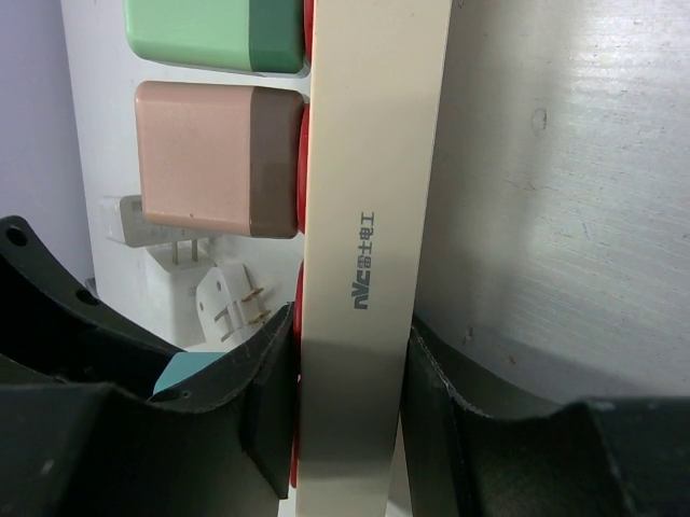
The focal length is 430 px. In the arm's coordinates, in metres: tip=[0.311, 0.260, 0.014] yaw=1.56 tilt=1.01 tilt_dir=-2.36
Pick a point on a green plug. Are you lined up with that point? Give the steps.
Green plug: at (211, 32)
Going straight down, the gripper lands at: (381, 306)
Offset right in the image: about 0.002 m
Offset up in the image: about 0.083 m
Image right, in the arm's axes = (cos(yaw), sin(yaw)) = (cos(1.56), sin(1.56)) = (0.011, 1.000)
Image up, in the arm's axes = (-sin(yaw), cos(yaw)) = (-1.000, 0.011)
Move = offset right * image right + offset up * image up = 0.002 * (0.011, 1.000) + 0.083 * (-1.000, 0.011) = (-0.083, 0.003) m
Goal = tip + move = (0.311, 0.260) + (-0.083, 0.003) = (0.228, 0.263) m
Distance to move = sqrt((-0.083)^2 + 0.003^2) = 0.083 m
Lined up (within 0.02 m)? 0.083 >= 0.02, so no
